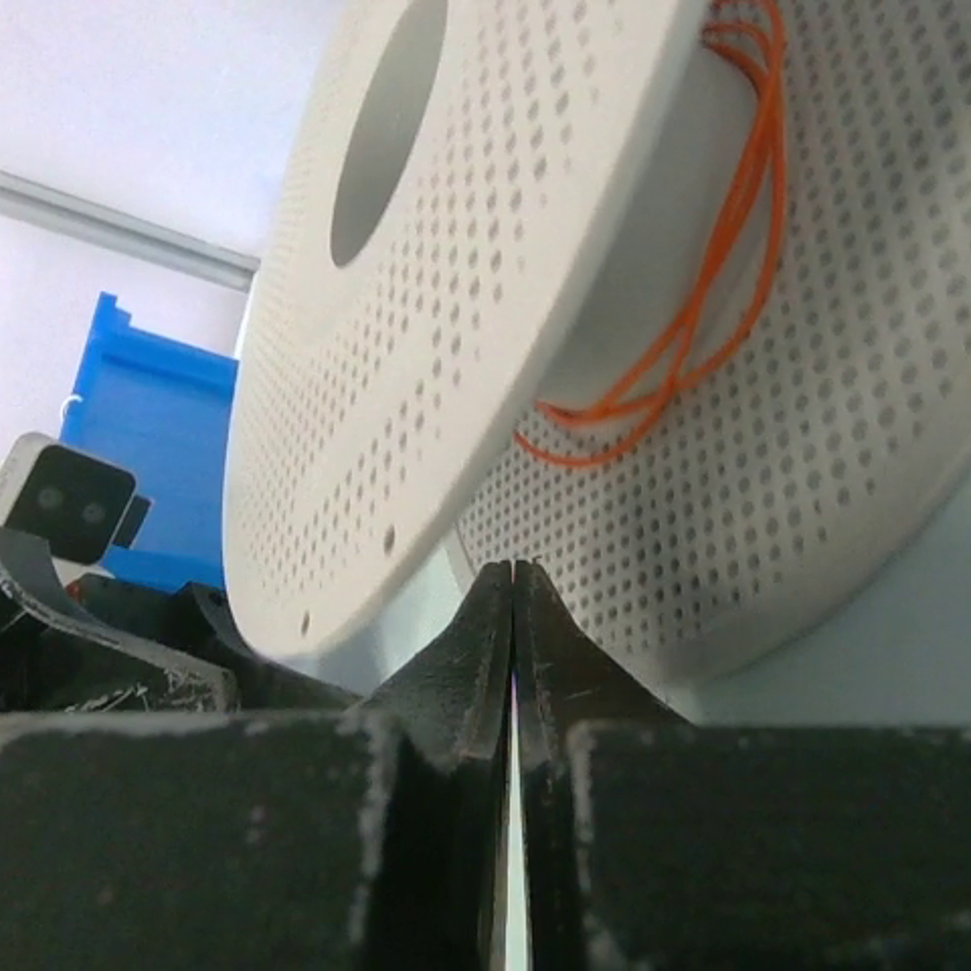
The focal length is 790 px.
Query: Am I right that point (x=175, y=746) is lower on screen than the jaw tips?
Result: Yes.
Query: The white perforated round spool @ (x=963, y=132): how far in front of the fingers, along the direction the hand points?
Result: ~40 millimeters.
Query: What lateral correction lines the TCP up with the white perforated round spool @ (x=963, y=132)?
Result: Right 73 millimeters.
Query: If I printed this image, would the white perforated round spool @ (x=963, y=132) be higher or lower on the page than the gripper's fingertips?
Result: Higher.
